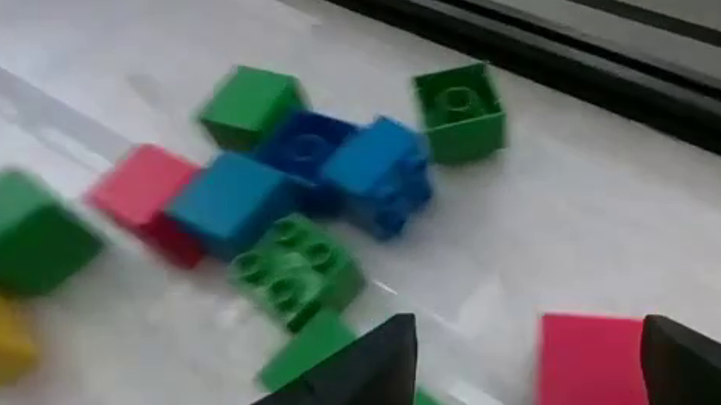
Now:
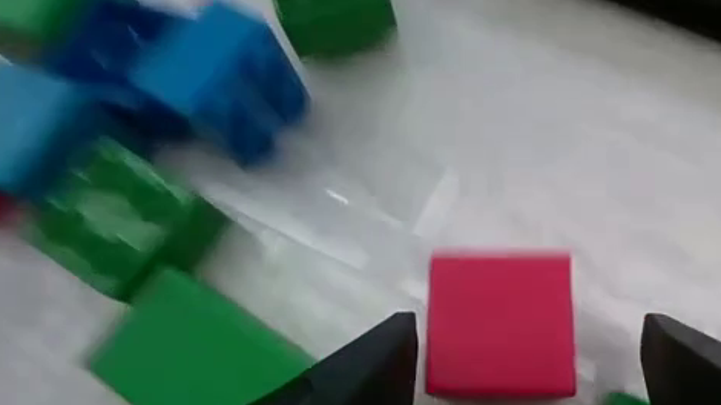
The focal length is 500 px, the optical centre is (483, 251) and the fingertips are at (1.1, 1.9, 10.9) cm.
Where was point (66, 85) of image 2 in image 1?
[276, 171]
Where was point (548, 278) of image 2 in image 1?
[626, 335]
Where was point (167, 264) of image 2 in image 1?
[327, 306]
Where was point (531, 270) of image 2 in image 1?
[613, 329]
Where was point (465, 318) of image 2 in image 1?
[566, 363]
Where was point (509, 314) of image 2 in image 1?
[599, 362]
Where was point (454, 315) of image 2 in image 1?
[557, 360]
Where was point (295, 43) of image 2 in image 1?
[433, 151]
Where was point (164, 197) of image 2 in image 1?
[330, 256]
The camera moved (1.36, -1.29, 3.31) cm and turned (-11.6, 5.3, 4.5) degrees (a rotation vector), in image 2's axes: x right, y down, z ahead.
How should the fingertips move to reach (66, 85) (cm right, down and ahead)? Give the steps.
Same point in image 1: (276, 171)
Lens distortion: small
Without the rotation = (276, 171) rotated by (11.6, -5.3, -4.5) degrees = (196, 76)
Shift in x = 196 - 66 = 130 px
Pixels from centre = 196 - 483 = -287 px
Depth = (focal length * move right - pixels from centre * move ahead) / shift = (500 * 1.36 - (-287) * 3.31) / 130 = (680 - (-949.97)) / 130 = 1629.97 / 130 = 12.5 cm
Right of the camera ≈ -10.6 cm
Down from the camera ≈ -4.2 cm
Offset = (right, down, depth) - fingertips = (-10.6, -4.2, 12.5) - (1.1, 1.9, 10.9) = (-11.7, -6.1, 1.6) cm
Would closing now pinch that exact spot? no
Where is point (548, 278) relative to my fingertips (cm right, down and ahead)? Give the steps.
Same point in image 1: (626, 335)
Lens distortion: small
Without the rotation = (626, 335) rotated by (11.6, -5.3, -4.5) degrees = (578, 223)
Shift in y = 223 - 278 = -55 px
Pixels from centre = 223 - 251 = -28 px
Depth = (focal length * move down - pixels from centre * move ahead) / shift = (500 * (-1.29) - (-28) * 3.31) / (-55) = (-645 - (-92.68)) / (-55) = -552.32 / (-55) = 10.0 cm
Right of the camera = (x - centre x) * depth / focal length = (548 - 483) * 10.0 / 500 = 1.3 cm
Down from the camera = (y - centre y) * depth / focal length = (278 - 251) * 10.0 / 500 = 0.5 cm
Offset = (right, down, depth) - fingertips = (1.3, 0.5, 10.0) - (1.1, 1.9, 10.9) = (0.2, -1.4, -0.9) cm
Would closing now pinch that exact spot? maybe
